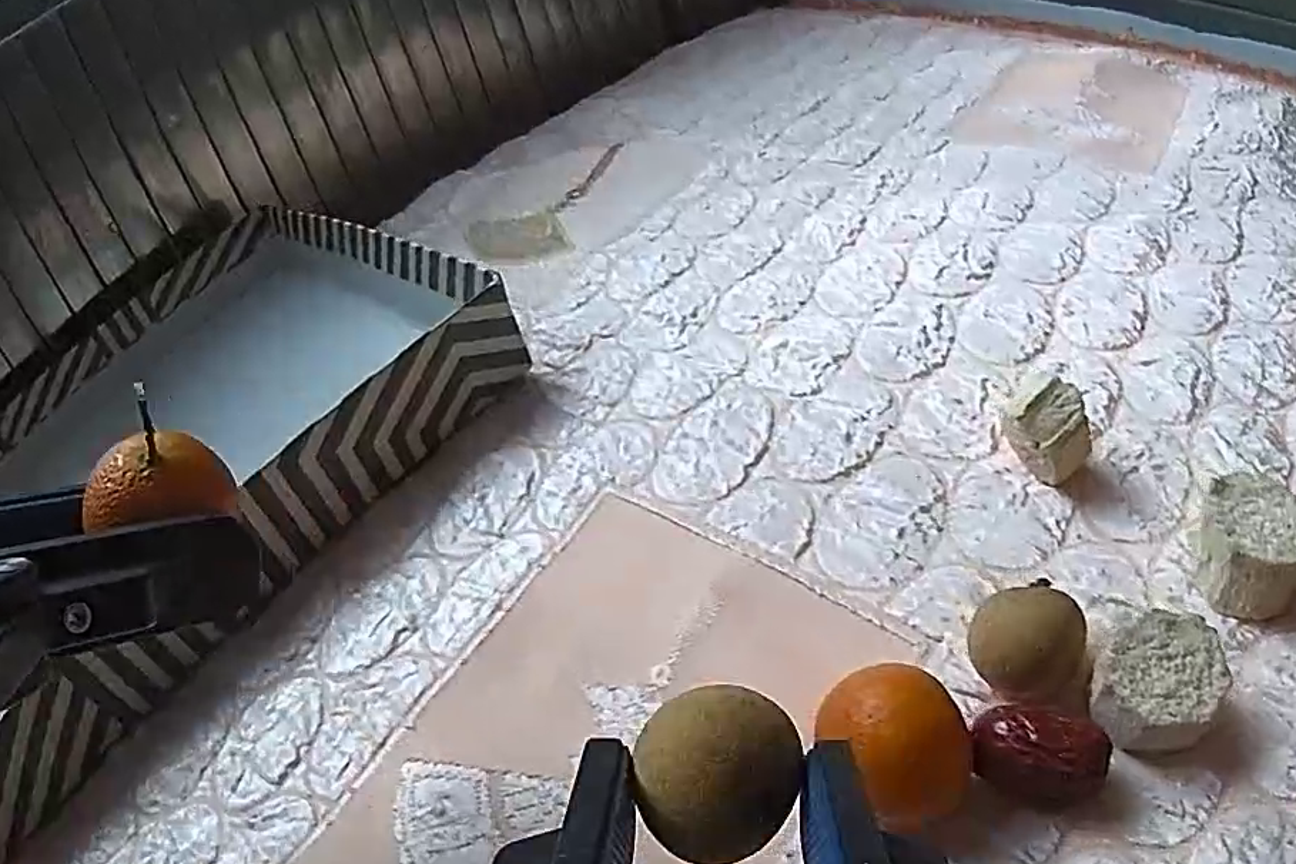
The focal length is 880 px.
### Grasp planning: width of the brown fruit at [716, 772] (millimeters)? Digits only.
25

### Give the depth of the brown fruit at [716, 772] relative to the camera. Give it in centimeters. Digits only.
11.6

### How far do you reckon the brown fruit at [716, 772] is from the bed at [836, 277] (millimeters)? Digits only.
218

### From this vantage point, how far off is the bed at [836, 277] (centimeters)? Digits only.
29.1

